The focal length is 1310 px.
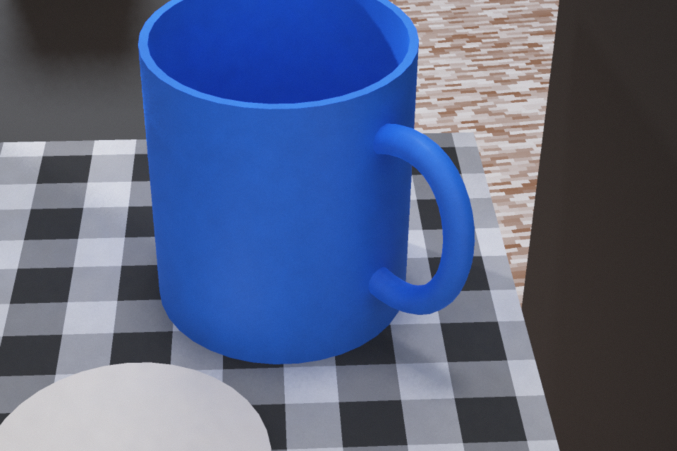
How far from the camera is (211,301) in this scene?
1.450 feet

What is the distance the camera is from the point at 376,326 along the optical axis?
0.460m

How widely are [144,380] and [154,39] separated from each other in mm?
114

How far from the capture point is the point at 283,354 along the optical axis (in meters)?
0.448

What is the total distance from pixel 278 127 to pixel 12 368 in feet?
0.435

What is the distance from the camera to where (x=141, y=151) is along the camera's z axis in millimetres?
558

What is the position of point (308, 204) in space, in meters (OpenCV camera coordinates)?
(-0.009, -0.007, 0.413)

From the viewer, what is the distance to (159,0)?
2.213 ft

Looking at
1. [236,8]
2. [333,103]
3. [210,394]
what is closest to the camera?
[333,103]

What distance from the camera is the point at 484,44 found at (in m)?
2.289

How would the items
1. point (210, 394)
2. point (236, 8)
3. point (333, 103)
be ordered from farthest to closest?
1. point (236, 8)
2. point (210, 394)
3. point (333, 103)

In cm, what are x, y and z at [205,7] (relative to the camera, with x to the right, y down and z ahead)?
(-4.6, -7.6, 45.7)

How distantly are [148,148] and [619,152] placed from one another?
667mm

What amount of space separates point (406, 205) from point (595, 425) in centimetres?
75.9

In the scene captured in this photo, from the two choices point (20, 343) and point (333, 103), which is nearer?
point (333, 103)

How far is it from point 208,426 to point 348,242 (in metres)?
0.075

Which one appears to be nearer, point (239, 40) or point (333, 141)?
point (333, 141)

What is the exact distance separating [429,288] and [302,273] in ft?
0.137

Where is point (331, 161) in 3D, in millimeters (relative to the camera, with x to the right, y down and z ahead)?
(-2, -20, 406)

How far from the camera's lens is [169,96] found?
40.4 centimetres

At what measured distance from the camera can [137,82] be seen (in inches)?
23.86

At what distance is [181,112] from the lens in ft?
1.323

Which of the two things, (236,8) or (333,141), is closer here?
(333,141)
